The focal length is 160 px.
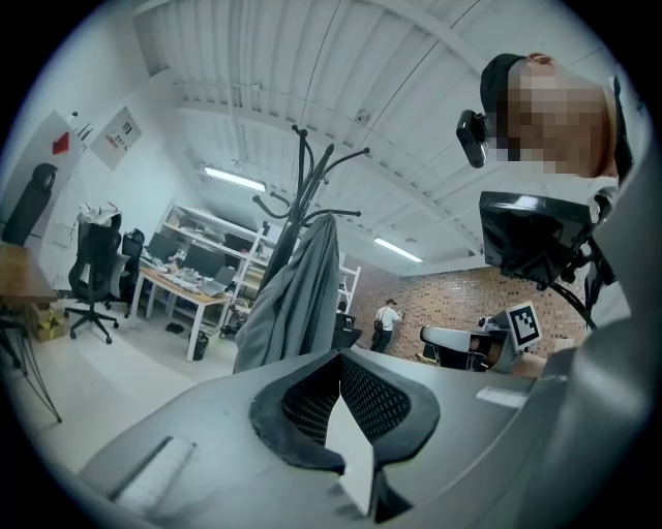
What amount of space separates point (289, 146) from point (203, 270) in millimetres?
2137

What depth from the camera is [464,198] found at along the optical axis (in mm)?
1661

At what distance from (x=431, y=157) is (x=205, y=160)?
3965mm

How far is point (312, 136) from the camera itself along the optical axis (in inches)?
57.97

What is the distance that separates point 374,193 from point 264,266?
85.12 inches

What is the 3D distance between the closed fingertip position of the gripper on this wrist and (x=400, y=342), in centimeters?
406.1

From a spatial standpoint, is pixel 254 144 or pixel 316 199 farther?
pixel 316 199

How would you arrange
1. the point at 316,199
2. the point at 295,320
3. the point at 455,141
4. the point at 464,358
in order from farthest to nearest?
the point at 316,199, the point at 455,141, the point at 295,320, the point at 464,358

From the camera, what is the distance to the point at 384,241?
2743 mm

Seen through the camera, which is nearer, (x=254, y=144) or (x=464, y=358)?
(x=464, y=358)

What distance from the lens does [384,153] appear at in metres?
1.54

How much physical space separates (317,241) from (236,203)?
3830 mm

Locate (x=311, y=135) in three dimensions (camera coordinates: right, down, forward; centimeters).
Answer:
(-27.7, -149.9, 146.9)

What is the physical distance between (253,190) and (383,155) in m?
2.68

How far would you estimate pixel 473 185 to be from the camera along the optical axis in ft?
4.64

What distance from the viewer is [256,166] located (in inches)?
91.33

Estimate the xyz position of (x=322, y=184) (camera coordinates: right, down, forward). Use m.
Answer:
(-0.230, -1.364, 2.405)

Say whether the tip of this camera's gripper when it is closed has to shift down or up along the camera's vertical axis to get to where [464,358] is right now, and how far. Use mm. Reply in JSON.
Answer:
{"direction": "down", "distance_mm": 84}

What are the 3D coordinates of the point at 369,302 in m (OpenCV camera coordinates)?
(1.186, 1.259, 5.367)

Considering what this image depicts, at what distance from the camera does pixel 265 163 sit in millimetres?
2208

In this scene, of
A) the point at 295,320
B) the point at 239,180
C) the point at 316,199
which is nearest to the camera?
the point at 295,320

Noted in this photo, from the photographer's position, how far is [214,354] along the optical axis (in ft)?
5.22

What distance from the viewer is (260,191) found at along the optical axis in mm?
2849

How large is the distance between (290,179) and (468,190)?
272.2 centimetres

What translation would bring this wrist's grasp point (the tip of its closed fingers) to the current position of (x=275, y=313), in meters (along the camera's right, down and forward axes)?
(-0.121, 0.035, 0.166)

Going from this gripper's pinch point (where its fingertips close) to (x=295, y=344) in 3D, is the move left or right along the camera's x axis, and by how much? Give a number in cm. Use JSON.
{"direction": "left", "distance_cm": 8.6}

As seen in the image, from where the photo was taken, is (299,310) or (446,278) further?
(446,278)
